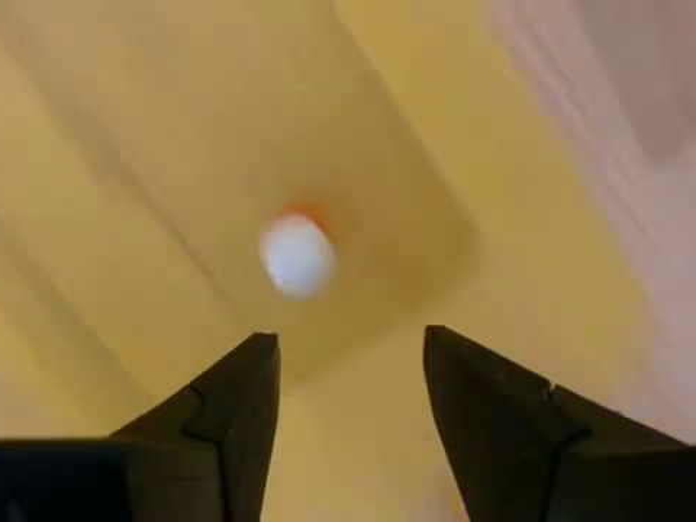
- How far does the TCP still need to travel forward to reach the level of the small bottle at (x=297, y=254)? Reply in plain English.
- Along the tool axis, the small bottle at (x=297, y=254) sits beyond the tool tip by 1.3 cm.
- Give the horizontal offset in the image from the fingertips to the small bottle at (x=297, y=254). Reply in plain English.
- The TCP must translate sideways to align with the small bottle at (x=297, y=254), by 1.3 cm to the left.
